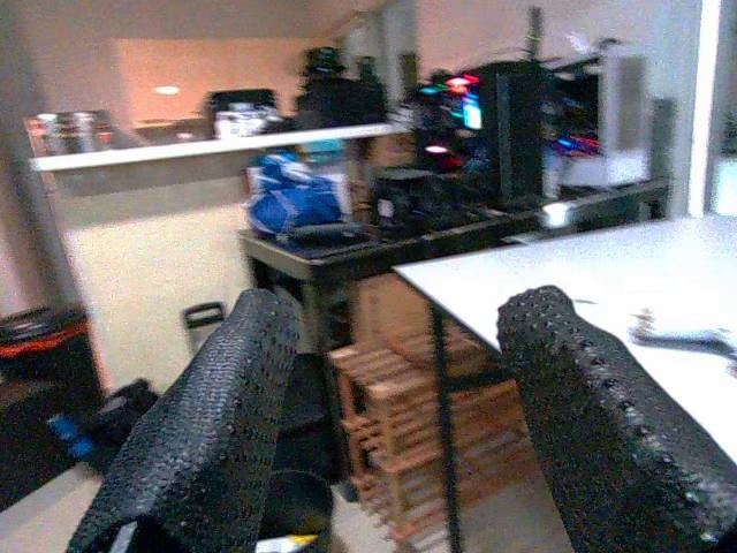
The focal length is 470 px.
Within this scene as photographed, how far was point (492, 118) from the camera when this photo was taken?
1.15 metres

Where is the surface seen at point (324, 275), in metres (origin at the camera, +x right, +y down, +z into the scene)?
(-0.096, 0.013, 1.033)

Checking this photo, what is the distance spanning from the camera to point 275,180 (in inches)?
53.18

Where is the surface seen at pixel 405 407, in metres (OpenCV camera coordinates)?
(0.082, 0.294, 0.997)

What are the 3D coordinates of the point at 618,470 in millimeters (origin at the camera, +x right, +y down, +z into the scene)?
(34, 27, 63)

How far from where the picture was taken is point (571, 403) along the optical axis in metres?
0.07

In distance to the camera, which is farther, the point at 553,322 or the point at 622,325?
the point at 622,325

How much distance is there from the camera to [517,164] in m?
1.19

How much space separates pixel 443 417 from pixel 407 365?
14.7cm

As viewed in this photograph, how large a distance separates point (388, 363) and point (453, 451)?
216mm

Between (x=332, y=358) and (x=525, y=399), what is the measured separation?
957 millimetres

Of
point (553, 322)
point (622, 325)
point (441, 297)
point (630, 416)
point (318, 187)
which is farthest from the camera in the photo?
point (318, 187)

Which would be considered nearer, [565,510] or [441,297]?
[565,510]

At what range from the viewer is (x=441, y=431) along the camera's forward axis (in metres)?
0.89

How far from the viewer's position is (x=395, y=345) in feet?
3.39

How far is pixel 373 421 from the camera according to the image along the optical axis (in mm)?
1071

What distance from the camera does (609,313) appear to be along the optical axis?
20.80 inches

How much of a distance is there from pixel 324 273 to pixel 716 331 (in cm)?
73.7

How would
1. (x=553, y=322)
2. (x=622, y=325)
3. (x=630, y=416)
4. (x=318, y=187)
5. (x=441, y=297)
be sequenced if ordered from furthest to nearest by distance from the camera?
(x=318, y=187)
(x=441, y=297)
(x=622, y=325)
(x=553, y=322)
(x=630, y=416)

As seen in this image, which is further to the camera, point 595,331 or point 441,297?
point 441,297

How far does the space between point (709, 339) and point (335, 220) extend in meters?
1.08

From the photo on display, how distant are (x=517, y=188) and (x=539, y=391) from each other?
3.941 feet

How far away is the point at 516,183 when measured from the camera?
1.20 meters
